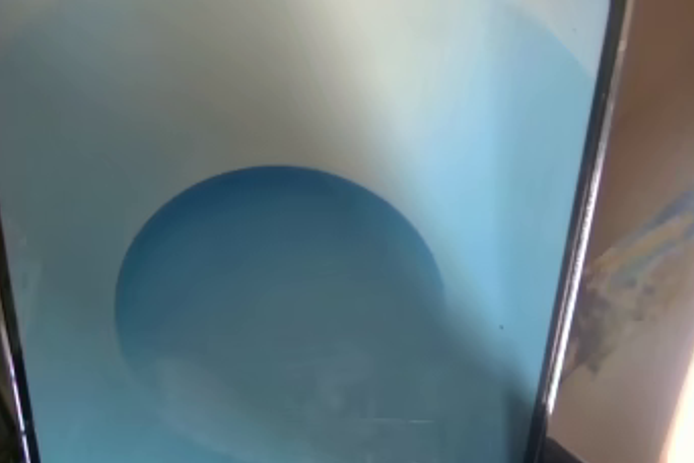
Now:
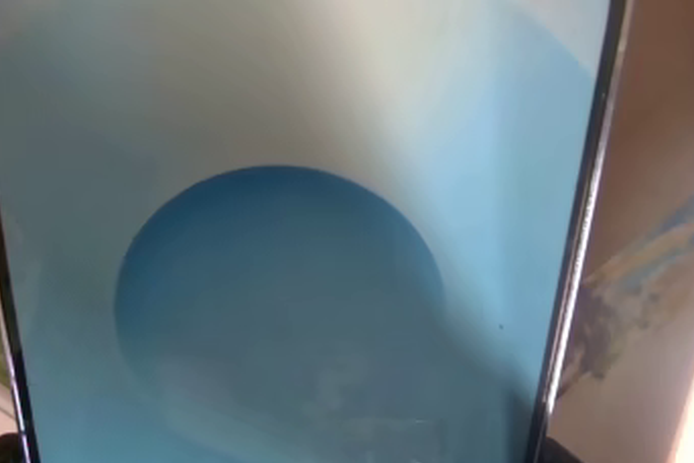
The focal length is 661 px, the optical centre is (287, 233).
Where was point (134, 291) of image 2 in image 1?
moved
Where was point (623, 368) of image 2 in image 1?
[618, 361]
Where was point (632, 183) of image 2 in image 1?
[626, 176]
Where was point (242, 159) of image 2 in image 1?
moved
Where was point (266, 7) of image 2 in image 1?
moved
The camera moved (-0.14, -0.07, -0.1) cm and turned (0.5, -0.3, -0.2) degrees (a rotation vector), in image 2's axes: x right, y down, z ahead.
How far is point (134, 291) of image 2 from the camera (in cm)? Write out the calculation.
Match in image 1: it moved, so can't triangulate
Estimated depth ~ 8.4 cm
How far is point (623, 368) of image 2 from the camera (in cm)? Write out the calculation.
Match in image 1: (618, 361)
Lens distortion: small
Without the rotation = (618, 361) rotated by (-0.5, 0.3, 0.2) degrees = (622, 369)
Disparity in x = 622 - 623 = -1 px, too small to triangulate
Estimated depth ~ 215.1 cm
